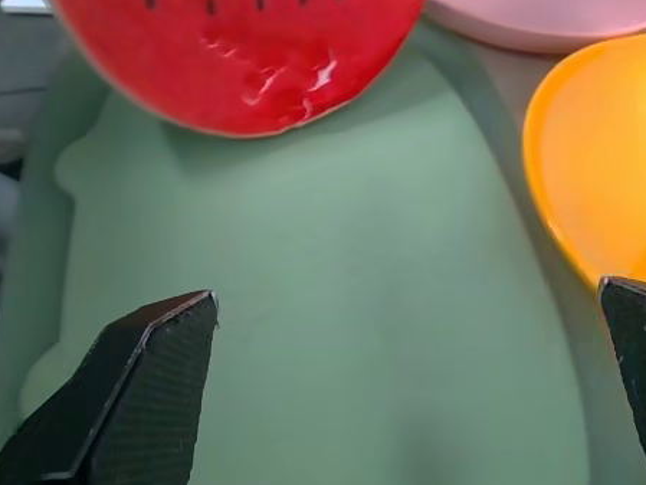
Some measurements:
Operator: quick q: the surface at (381,42) under 100 mm from the cam? (Y/N)
Robot: N.
Operator: delta depth the surface at (403,154) vs the surface at (95,13), in mm? Tell me briefly.
Robot: Close to 52 mm.
Operator: Is it the surface at (321,127) or the surface at (351,426) that's closer to the camera? Tell me briefly.
Robot: The surface at (351,426) is closer to the camera.
Operator: Which is the more distant of the surface at (236,243) and the surface at (409,74)? Tell me briefly.
Robot: That would be the surface at (409,74).
Operator: How far would I have to move to get from the surface at (236,243) to the surface at (403,154) in a straight line, in mm? Tell me briefly.
Robot: Looks like 85 mm.
Operator: Distance from the surface at (381,42) to the surface at (321,127), in mm? Tell me briefly.
Robot: Around 45 mm, point to point.
